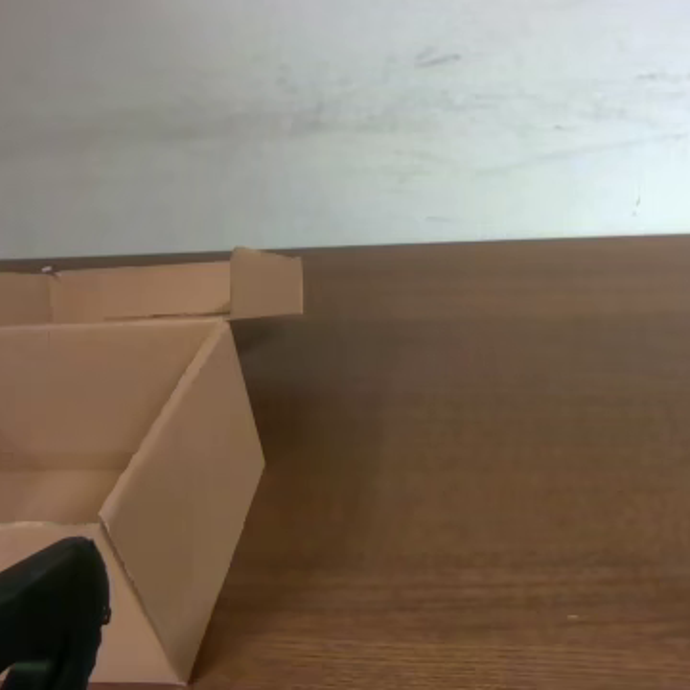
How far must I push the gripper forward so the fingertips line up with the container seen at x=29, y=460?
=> 23.4 centimeters
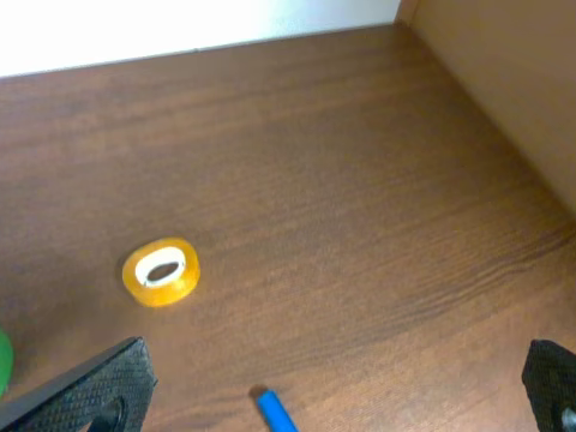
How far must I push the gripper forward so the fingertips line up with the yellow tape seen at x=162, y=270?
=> 21.3 centimeters
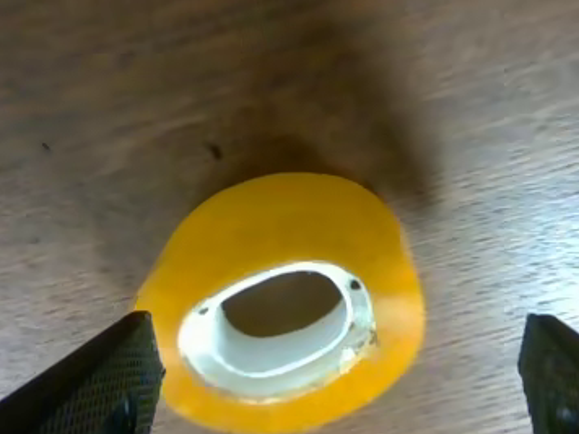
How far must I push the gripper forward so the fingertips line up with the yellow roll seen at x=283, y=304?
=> 2.4 centimeters
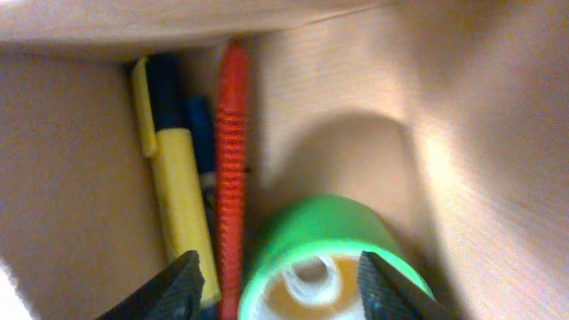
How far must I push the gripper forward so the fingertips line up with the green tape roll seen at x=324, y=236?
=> 2.8 centimeters
